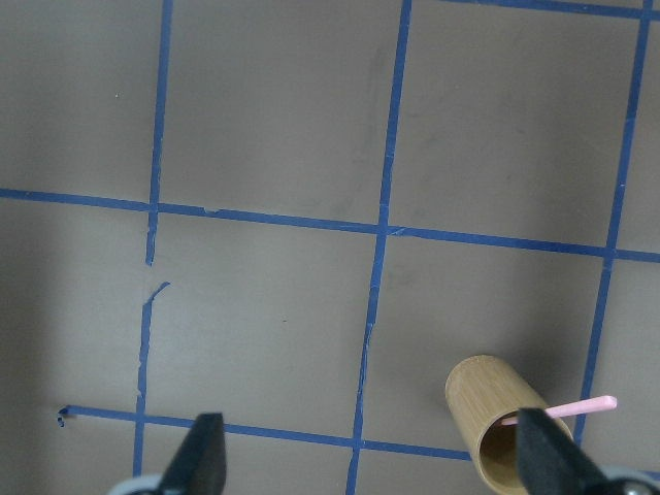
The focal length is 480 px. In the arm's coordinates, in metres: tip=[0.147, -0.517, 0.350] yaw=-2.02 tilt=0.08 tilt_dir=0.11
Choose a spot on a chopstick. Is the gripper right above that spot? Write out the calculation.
Chopstick: at (576, 406)
Going straight down, the gripper lands at: (358, 287)
Gap right in the image ≈ 0.146 m
Gap up in the image ≈ -0.062 m
Image right, in the arm's axes = (cos(yaw), sin(yaw)) = (cos(-2.02), sin(-2.02)) = (-0.434, -0.901)
Image up, in the arm's axes = (-sin(yaw), cos(yaw)) = (0.901, -0.434)
Move = gap right × image right + gap up × image up = 0.146 × (-0.434, -0.901) + (-0.062) × (0.901, -0.434) = (-0.119, -0.105) m
Target = tip + move = (0.147, -0.517) + (-0.119, -0.105) = (0.028, -0.622) m
Distance to move = √((-0.119)² + (-0.105)²) = 0.159 m
Lined up (within 0.02 m)? 0.159 ≥ 0.02, so no
